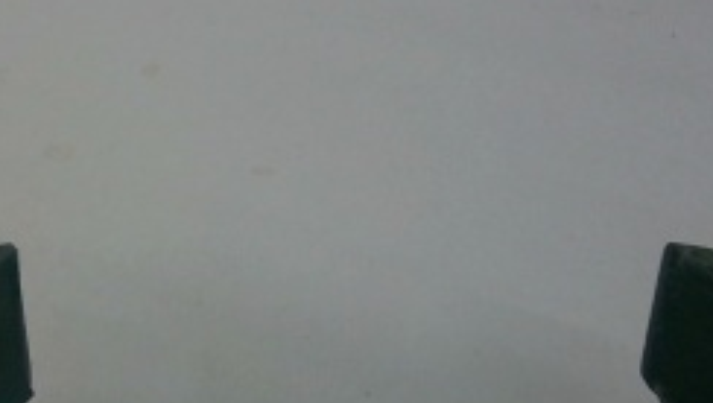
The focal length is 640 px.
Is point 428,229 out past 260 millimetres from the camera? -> no
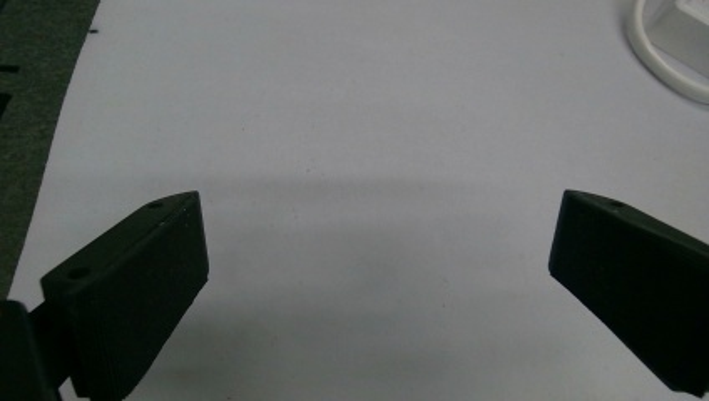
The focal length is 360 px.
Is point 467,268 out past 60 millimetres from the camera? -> yes
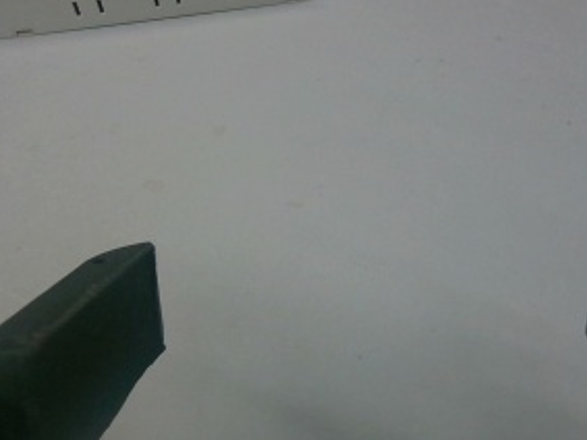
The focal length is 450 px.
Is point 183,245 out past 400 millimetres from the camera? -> no
